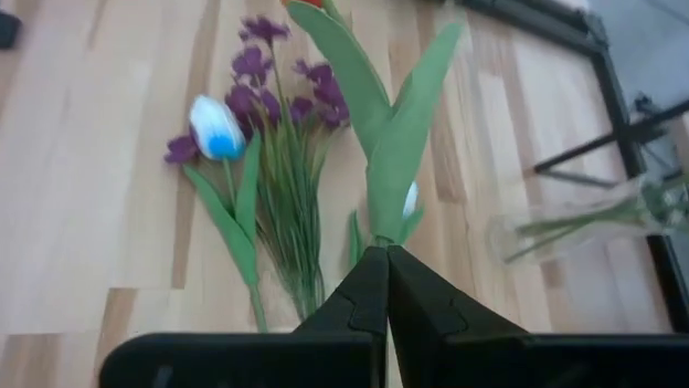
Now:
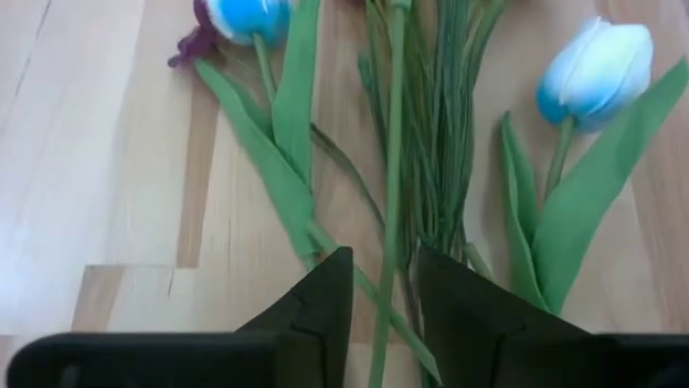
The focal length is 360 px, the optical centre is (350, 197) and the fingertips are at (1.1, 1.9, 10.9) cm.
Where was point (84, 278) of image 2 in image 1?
[108, 296]
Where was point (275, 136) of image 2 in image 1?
[236, 217]
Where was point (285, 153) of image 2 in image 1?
[242, 227]
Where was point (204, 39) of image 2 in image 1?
[191, 150]
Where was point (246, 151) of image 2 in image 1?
[213, 222]
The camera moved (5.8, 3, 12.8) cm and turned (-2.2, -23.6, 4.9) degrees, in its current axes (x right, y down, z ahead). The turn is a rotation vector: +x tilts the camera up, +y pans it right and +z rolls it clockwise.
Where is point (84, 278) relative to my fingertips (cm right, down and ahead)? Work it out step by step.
Match in image 1: (108, 296)
Lens distortion: small
Without the rotation = (108, 296) rotated by (2.2, 23.6, -4.9) degrees = (292, 279)
Disparity in x = 292 − 84 = 208 px
Pixels from centre = 292 − 350 = -58 px
Depth = (focal length × move right − pixels from centre × move ahead) / disparity = (360 × 5.8 − (-58) × 12.8) / 208 = (2088 − (-742.4)) / 208 = 2830.4 / 208 = 13.6 cm
Right of the camera ≈ -10.2 cm
Down from the camera ≈ 3.1 cm
From the fingertips = (right, down, depth) − fingertips = (-10.2, 3.1, 13.6) − (1.1, 1.9, 10.9) = (-11.3, 1.2, 2.7) cm
Between the fingers? no
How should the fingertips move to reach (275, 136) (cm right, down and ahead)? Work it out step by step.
Match in image 1: (236, 217)
Lens distortion: small
Without the rotation = (236, 217) rotated by (2.2, 23.6, -4.9) degrees = (389, 205)
Disparity in x = 389 − 275 = 114 px
Pixels from centre = 389 − 350 = 39 px
Depth = (focal length × move right − pixels from centre × move ahead) / disparity = (360 × 5.8 − 39 × 12.8) / 114 = (2088 − 499.2) / 114 = 1588.8 / 114 = 13.9 cm
Right of the camera = (x − centre x) × depth / focal length = (275 − 350) × 13.9 / 360 = -2.9 cm
Down from the camera = (y − centre y) × depth / focal length = (136 − 197) × 13.9 / 360 = -2.4 cm
From the fingertips = (right, down, depth) − fingertips = (-2.9, -2.4, 13.9) − (1.1, 1.9, 10.9) = (-4.0, -4.3, 3.0) cm
Between the fingers? no
